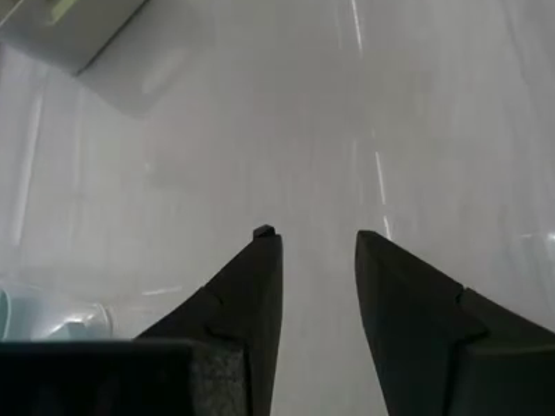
> What's the along-axis gap between the gripper tips and the grey tray at <95, 11>? Report lengths in cm.
30.3 centimetres
> how much left or right till im lined up with the grey tray at <95, 11>
Report lengths in cm.
left: 16.6 centimetres
> In the picture from the camera on the wrist, what's the up/down difference between the grey tray at <95, 11> and the gripper's direction line? Report lengths in cm.
up: 5.2 centimetres
